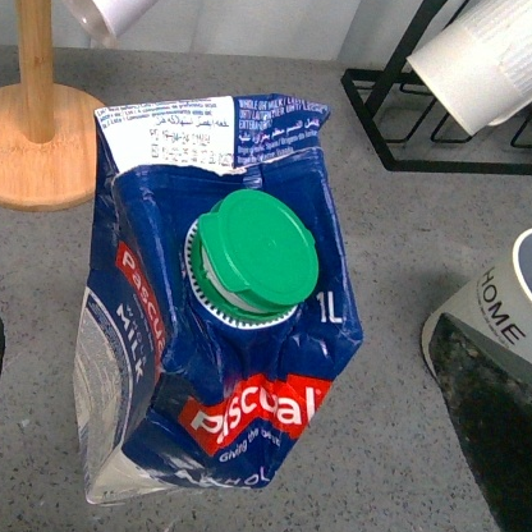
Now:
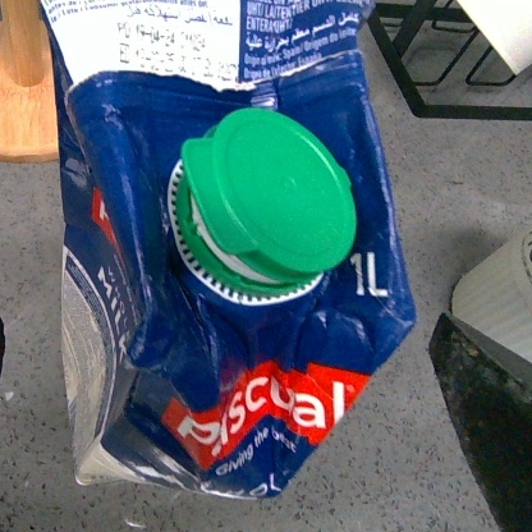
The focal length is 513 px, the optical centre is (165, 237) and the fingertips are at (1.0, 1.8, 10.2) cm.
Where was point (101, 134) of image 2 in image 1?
[139, 208]
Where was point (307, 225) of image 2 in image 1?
[284, 271]
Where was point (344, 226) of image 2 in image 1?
[310, 272]
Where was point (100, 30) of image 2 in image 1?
[137, 134]
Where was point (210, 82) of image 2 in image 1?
[214, 169]
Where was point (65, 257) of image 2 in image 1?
[87, 297]
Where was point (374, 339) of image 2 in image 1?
[333, 354]
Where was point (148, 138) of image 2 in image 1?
[172, 210]
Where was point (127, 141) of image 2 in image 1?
[158, 213]
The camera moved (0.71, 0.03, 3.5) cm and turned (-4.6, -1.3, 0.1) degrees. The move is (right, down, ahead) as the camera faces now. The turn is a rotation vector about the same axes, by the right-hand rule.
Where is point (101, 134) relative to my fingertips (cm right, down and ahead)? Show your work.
In image 1: (139, 208)
Lens distortion: small
Corrected for the turn = (139, 208) rotated by (4.6, 1.3, -0.1) degrees = (150, 166)
Disparity in x = 150 - 101 = 49 px
Pixels from centre = 150 - 165 = -15 px
Depth = (focal length * move right - pixels from centre * move ahead) / disparity = (513 * 0.71 - (-15) * 3.5) / 49 = (364.23 - (-52.5)) / 49 = 416.73 / 49 = 8.5 cm
Right of the camera = (x - centre x) * depth / focal length = (101 - 165) * 8.5 / 513 = -1.1 cm
Down from the camera = (y - centre y) * depth / focal length = (134 - 237) * 8.5 / 513 = -1.7 cm
Offset = (right, down, depth) - fingertips = (-1.1, -1.7, 8.5) - (1.0, 1.8, 10.2) = (-2.1, -3.5, -1.7) cm
Between the fingers? no
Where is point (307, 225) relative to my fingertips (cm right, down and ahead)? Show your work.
In image 1: (284, 271)
Lens distortion: small
Corrected for the turn = (284, 271) rotated by (4.6, 1.3, -0.1) degrees = (296, 230)
Disparity in x = 296 - 307 = -11 px
Pixels from centre = 296 - 165 = 131 px
Depth = (focal length * move right - pixels from centre * move ahead) / disparity = (513 * 0.71 - 131 * 3.5) / (-11) = (364.23 - 458.5) / (-11) = -94.27 / (-11) = 8.6 cm
Right of the camera = (x - centre x) * depth / focal length = (307 - 165) * 8.6 / 513 = 2.4 cm
Down from the camera = (y - centre y) * depth / focal length = (225 - 237) * 8.6 / 513 = -0.2 cm
Offset = (right, down, depth) - fingertips = (2.4, -0.2, 8.6) - (1.0, 1.8, 10.2) = (1.4, -2.0, -1.6) cm
Between the fingers? no
